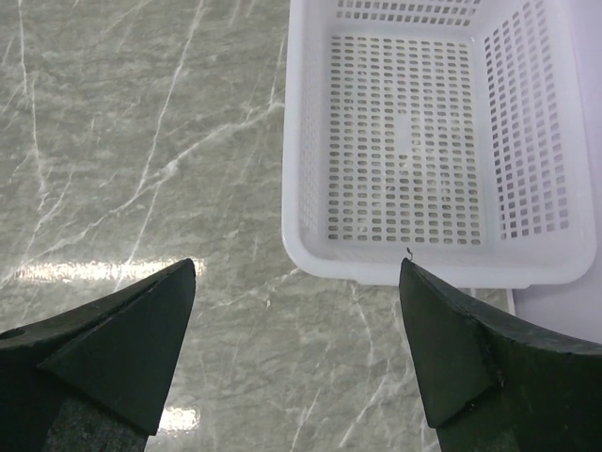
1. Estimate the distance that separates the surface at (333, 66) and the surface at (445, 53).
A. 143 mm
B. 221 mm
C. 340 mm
A
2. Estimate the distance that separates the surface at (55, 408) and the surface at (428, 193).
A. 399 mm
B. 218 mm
A
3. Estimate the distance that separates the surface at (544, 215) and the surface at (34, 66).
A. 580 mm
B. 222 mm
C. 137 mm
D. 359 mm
A
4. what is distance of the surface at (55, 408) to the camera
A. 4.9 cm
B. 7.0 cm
B
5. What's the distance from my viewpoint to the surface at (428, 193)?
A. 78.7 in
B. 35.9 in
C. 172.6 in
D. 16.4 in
D
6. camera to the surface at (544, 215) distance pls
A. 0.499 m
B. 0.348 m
B
